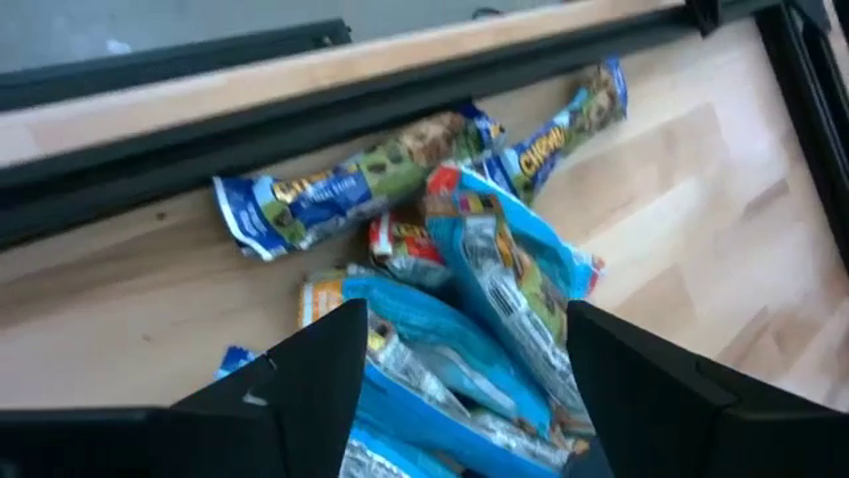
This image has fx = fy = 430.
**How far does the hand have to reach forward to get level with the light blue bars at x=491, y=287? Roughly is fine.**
That'd be 5 cm.

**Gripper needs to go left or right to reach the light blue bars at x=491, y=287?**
Right, as far as I can tell.

